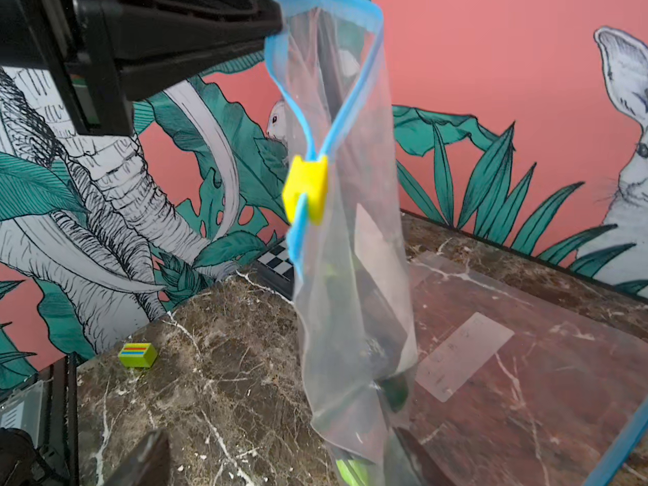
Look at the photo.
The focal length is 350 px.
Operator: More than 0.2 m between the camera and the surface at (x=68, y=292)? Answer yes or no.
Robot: Yes.
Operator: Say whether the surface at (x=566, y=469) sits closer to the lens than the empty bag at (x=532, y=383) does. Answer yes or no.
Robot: Yes.
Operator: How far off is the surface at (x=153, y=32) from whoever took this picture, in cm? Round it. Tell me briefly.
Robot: The range from the camera to the surface at (x=153, y=32) is 12 cm.
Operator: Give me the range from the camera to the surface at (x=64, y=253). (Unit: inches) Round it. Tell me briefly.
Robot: The surface at (x=64, y=253) sits 22 in from the camera.
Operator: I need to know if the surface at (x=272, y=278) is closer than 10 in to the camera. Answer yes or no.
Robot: No.
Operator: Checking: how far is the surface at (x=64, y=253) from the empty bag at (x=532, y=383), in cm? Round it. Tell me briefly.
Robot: The straight-line distance between the surface at (x=64, y=253) and the empty bag at (x=532, y=383) is 73 cm.
